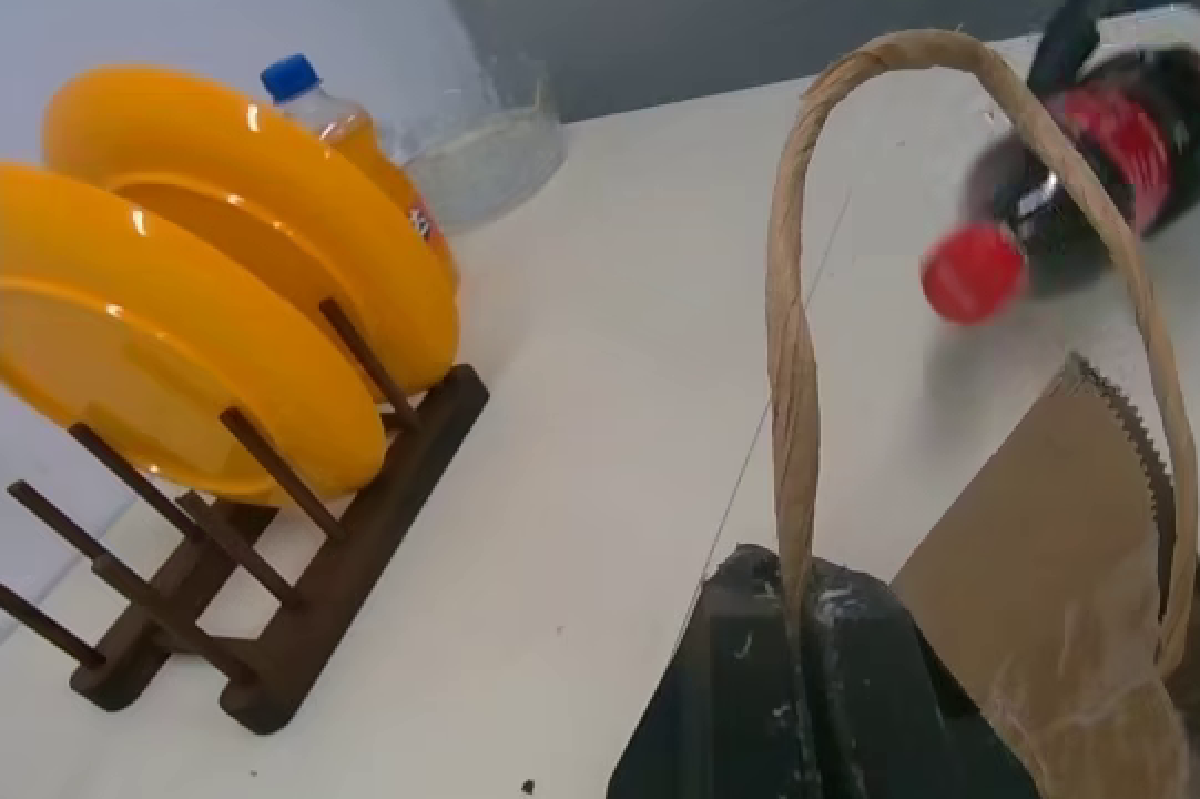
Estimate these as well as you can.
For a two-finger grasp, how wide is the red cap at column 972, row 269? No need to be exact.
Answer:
34 mm
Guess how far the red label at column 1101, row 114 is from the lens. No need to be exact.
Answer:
283 mm
